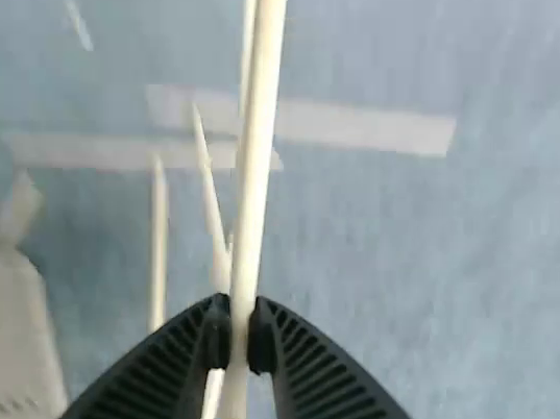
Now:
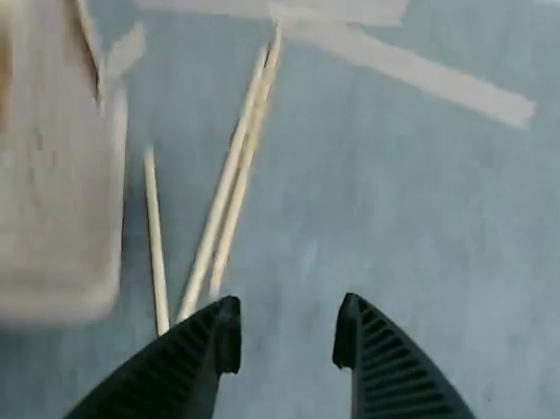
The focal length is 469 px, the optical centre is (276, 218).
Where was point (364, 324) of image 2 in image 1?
on the gripper
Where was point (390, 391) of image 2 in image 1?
on the gripper
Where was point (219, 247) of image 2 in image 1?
hidden
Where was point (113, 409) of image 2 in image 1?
on the gripper
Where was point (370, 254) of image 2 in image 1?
hidden
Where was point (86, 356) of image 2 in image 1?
out of view
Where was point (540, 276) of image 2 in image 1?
[493, 302]
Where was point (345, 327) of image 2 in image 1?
on the gripper
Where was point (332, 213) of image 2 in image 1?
hidden
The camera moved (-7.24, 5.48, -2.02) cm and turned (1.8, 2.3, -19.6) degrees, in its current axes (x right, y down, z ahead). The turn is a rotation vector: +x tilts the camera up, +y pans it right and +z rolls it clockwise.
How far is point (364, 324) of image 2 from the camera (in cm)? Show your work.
Same point in image 1: it moves with the camera, so can't triangulate
Depth ≈ 11.4 cm
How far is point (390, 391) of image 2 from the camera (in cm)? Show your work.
Same point in image 1: it moves with the camera, so can't triangulate
Depth ≈ 9.0 cm
